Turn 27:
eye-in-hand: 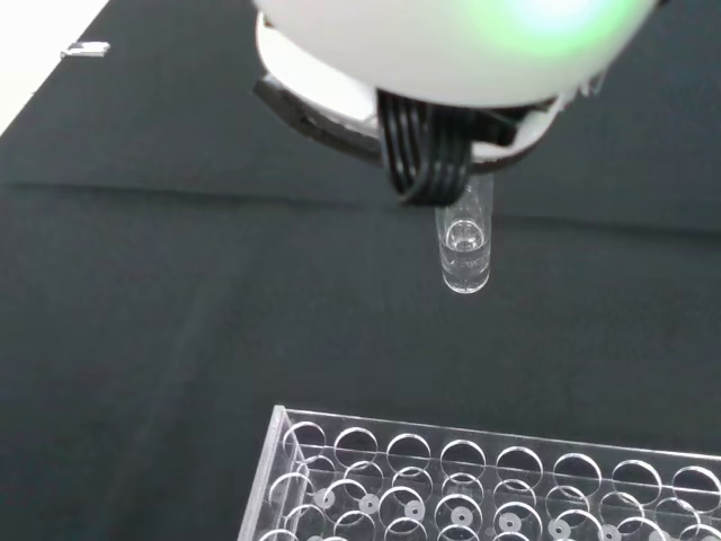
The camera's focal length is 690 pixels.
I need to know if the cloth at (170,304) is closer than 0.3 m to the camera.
No.
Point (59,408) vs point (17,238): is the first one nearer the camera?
Yes.
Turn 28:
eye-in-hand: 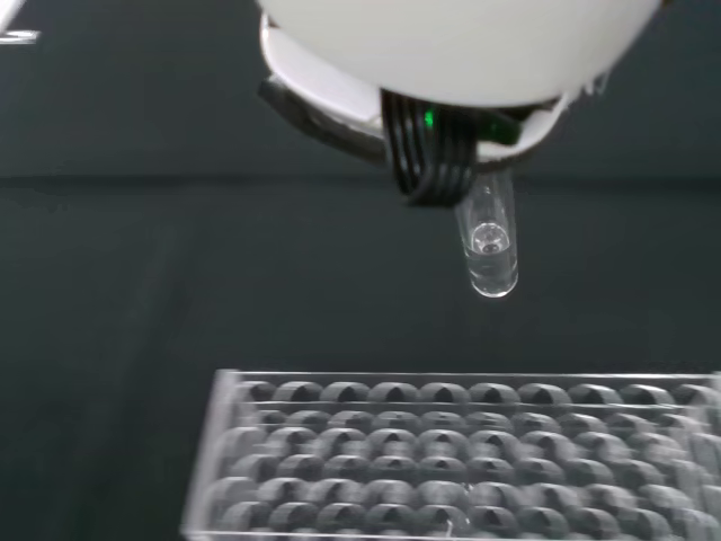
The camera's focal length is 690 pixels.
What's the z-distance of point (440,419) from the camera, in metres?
Somewhere near 0.400 m.
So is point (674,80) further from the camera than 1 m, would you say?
No.
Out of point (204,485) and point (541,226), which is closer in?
Going with point (204,485).
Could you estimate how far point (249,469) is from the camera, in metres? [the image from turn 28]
Around 0.389 m.
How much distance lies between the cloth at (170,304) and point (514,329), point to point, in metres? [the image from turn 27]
Roughly 0.227 m.
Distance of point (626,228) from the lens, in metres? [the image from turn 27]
Depth: 0.464 m.
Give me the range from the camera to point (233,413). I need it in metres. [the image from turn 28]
0.402 m.
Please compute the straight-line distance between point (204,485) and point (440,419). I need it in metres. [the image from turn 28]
Approximately 0.137 m.
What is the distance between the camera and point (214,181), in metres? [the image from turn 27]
About 0.535 m from the camera.
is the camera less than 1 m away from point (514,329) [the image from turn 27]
Yes.
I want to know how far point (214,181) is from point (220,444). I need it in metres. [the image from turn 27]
About 0.223 m.
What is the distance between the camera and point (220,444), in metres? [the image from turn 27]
Its depth is about 0.394 m.
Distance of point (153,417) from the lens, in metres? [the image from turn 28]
Roughly 0.421 m.
